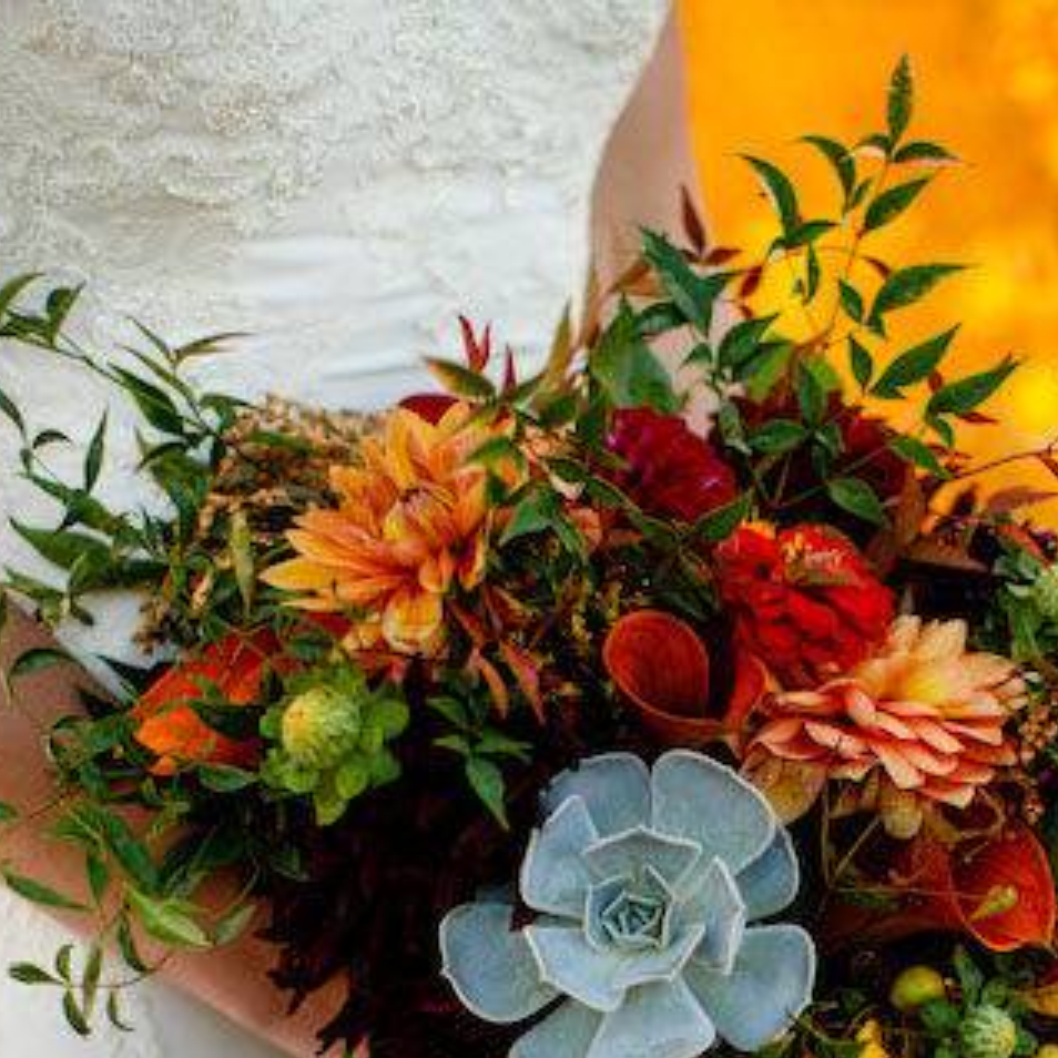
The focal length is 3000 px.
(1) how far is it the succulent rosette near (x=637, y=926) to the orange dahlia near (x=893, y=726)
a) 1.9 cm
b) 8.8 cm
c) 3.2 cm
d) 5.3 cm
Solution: b
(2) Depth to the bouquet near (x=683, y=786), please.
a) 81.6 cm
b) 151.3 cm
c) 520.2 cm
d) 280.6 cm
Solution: a
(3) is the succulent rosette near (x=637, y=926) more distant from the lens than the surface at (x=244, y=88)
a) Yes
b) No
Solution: b
